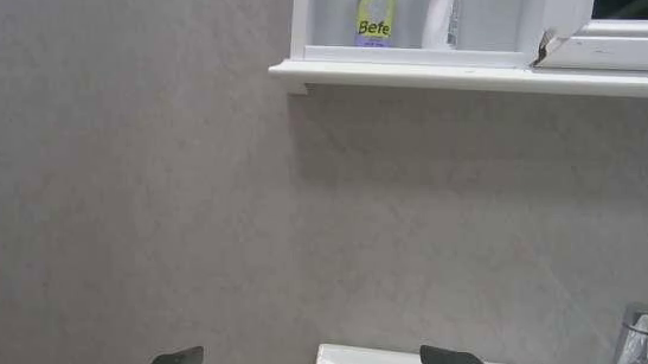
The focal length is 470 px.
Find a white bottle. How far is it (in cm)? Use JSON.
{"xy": [443, 17], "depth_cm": 55.2}
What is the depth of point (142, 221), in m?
0.71
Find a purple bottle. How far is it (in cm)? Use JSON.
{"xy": [374, 19], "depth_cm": 55.6}
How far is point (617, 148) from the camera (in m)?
0.59
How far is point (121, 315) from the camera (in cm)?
74.9
